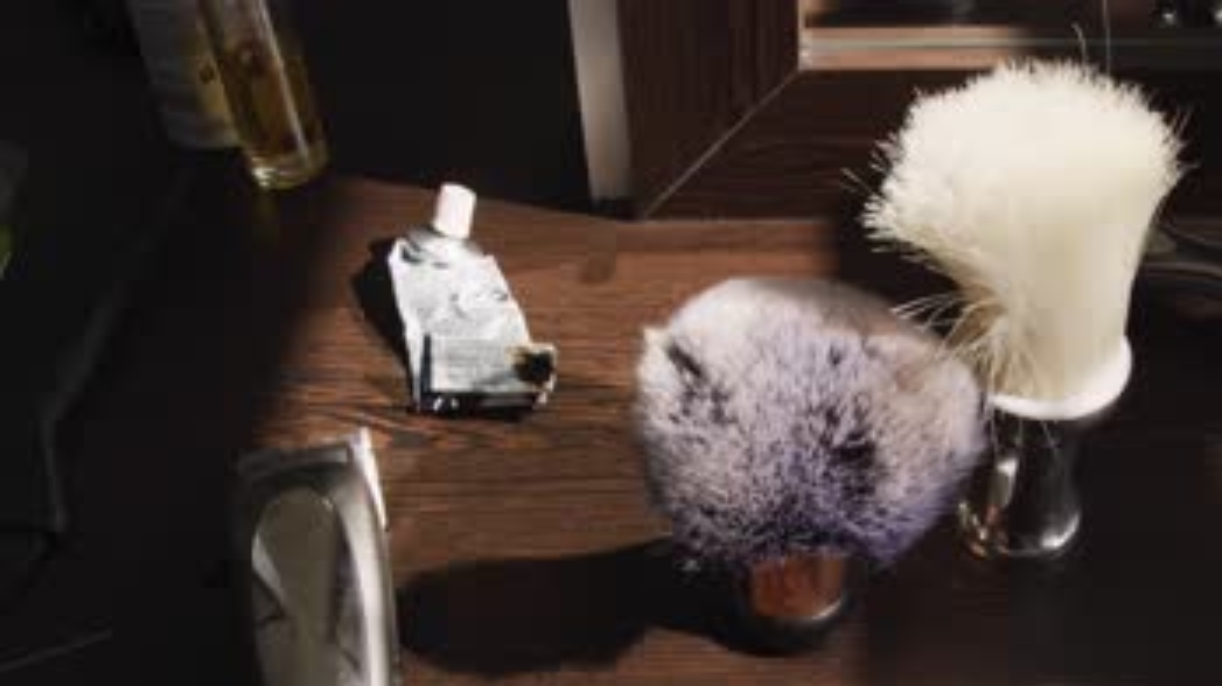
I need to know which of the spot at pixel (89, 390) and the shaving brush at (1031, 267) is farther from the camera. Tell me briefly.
That would be the spot at pixel (89, 390).
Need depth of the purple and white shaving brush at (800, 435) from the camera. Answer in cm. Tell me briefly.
53.9 cm.
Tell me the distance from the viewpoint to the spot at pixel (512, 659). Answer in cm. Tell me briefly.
61.4 cm, roughly.
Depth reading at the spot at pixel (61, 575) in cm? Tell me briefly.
Its depth is about 63.5 cm.
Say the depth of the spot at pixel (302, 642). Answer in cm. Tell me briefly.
58.8 cm or so.
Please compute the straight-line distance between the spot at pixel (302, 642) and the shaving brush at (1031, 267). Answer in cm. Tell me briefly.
Estimated: 21.4 cm.
